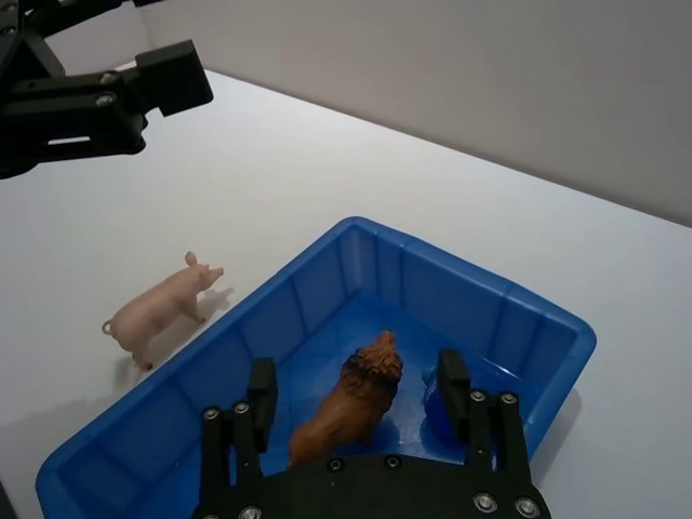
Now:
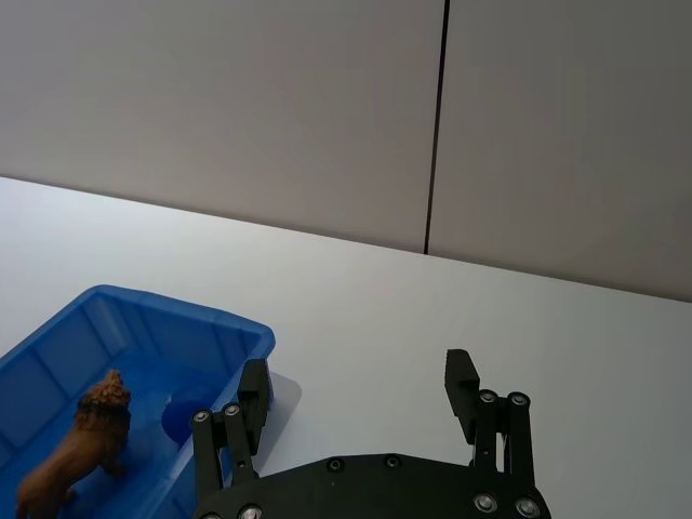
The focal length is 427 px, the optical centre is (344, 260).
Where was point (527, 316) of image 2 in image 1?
out of view
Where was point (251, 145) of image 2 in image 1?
[529, 63]
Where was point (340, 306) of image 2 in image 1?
[624, 296]
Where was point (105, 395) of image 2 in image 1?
[387, 365]
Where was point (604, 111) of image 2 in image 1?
out of view
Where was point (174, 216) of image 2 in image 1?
[400, 139]
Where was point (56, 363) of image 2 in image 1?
[306, 297]
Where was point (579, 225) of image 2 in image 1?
out of view
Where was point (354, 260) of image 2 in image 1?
[638, 235]
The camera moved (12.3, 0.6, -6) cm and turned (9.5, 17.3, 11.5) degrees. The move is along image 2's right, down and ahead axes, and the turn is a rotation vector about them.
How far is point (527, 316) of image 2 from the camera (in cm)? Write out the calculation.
Match in image 1: out of view, so can't triangulate
Depth by eye ≈ 40.9 cm
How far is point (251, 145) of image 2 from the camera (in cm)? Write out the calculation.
Match in image 1: (529, 63)
Lens distortion: small
Corrected for the turn = (529, 63) rotated by (-9.5, -17.3, -11.5) degrees = (354, 137)
Parallax in x = 354 − 251 = 103 px
Pixels from centre = 354 − 344 = 10 px
Depth = (focal length × move right − pixels from centre × move ahead) ÷ parallax = (427 × 12.3 − 10 × (-6)) ÷ 103 = (5252.1 − (-60)) ÷ 103 = 5312.1 ÷ 103 = 51.6 cm
